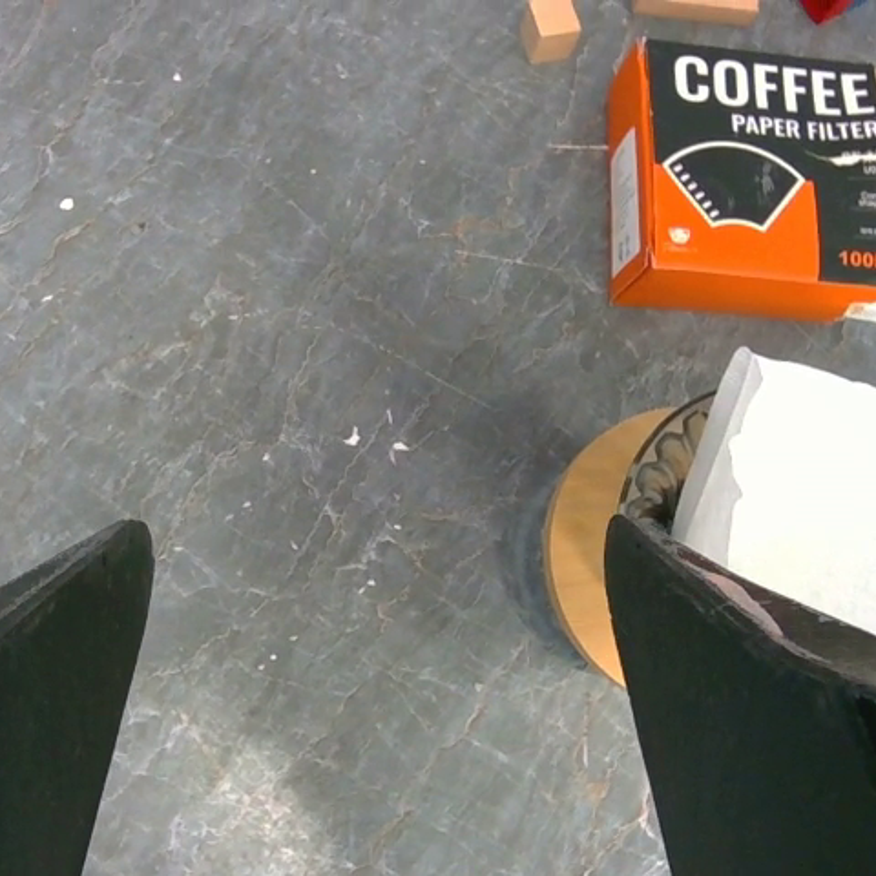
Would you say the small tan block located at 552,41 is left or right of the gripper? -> right
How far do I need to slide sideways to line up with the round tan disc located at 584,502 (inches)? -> right: 3.2in
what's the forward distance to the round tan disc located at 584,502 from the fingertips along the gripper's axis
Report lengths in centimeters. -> 9.6cm
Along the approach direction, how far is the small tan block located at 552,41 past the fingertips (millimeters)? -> 385mm
